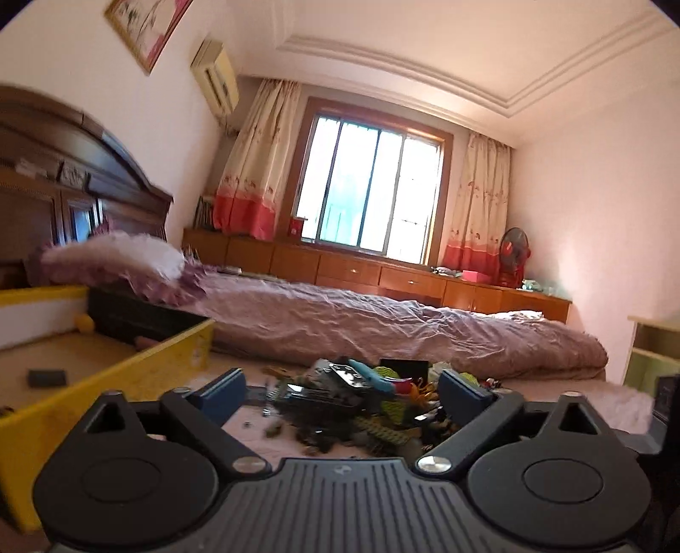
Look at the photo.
closer: the yellow box at x=127, y=370 or the wooden cabinet at x=361, y=267	yellow box
the rumpled mauve quilt at x=382, y=323 depth from viewpoint (meters)	0.85
front-most of the red fan at x=514, y=255, the yellow knob at x=84, y=324	yellow knob
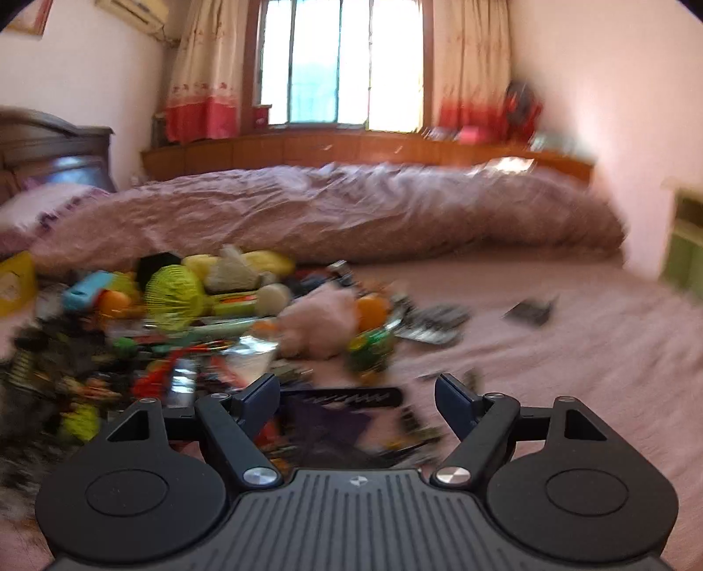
closer: the rumpled pink duvet at x=334, y=211 or the orange ball at x=371, y=310	orange ball
the point at x=290, y=31 depth from viewpoint (meters)	2.13
front-most of the point at x=297, y=209, the pink plush at x=321, y=325	pink plush at x=321, y=325
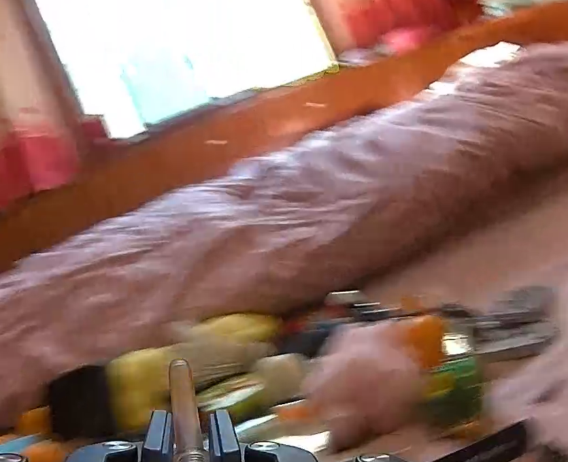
closer: the point at x=275, y=59 or the point at x=507, y=289	point at x=507, y=289
the point at x=446, y=122 depth from viewpoint (meters)	0.67
front-most of the point at x=269, y=24, the point at x=462, y=171	point at x=462, y=171
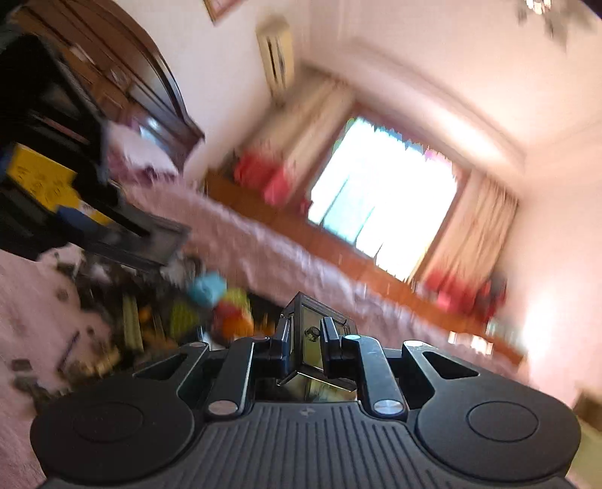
closer: the point at x=160, y=213 or the point at x=469, y=113	point at x=160, y=213
the point at x=529, y=217 depth from viewpoint (meters)	2.49
